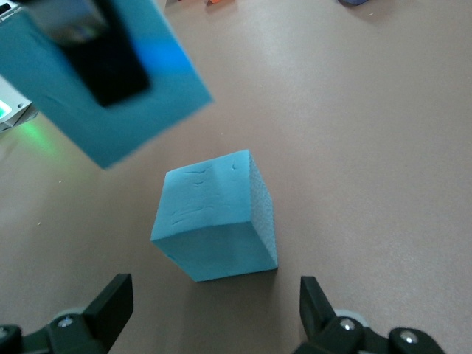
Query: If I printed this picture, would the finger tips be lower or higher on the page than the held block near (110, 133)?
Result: lower
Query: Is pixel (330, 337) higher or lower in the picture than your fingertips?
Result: lower
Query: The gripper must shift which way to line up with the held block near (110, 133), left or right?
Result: left
